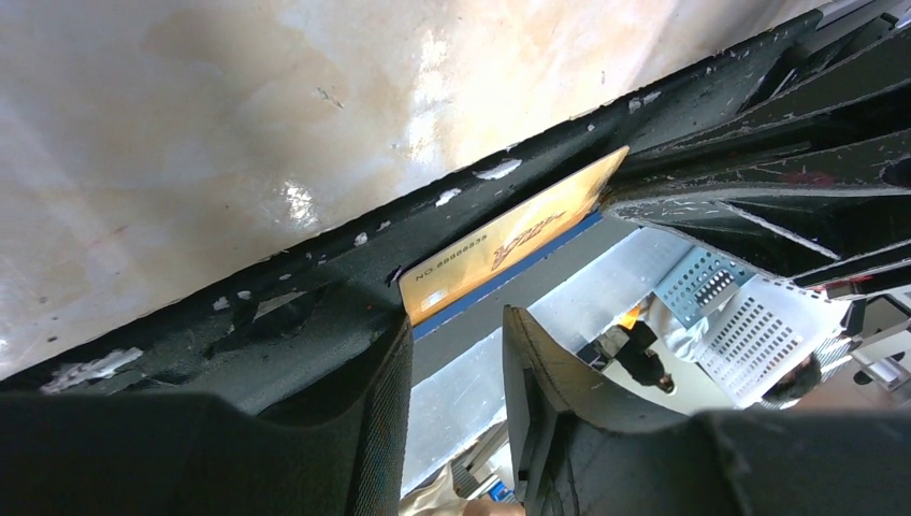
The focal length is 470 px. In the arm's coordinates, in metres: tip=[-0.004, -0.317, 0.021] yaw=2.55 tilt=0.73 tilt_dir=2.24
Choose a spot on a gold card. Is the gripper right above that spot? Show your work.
Gold card: pixel (494, 247)
Where the gripper would land: (441, 294)
Gap right in the image ≈ 0.021 m
Gap up in the image ≈ 0.008 m
Image right, in the arm's axes = (cos(yaw), sin(yaw)) = (cos(2.55), sin(2.55)) = (-0.830, 0.558)
Image up, in the arm's axes = (-sin(yaw), cos(yaw)) = (-0.558, -0.830)
Move = gap right × image right + gap up × image up = 0.021 × (-0.830, 0.558) + 0.008 × (-0.558, -0.830) = (-0.022, 0.005) m
Goal = tip + move = (-0.004, -0.317) + (-0.022, 0.005) = (-0.026, -0.312) m
Distance to move = √((-0.022)² + 0.005²) = 0.023 m
Lined up (within 0.02 m)? 0.023 ≥ 0.02, so no
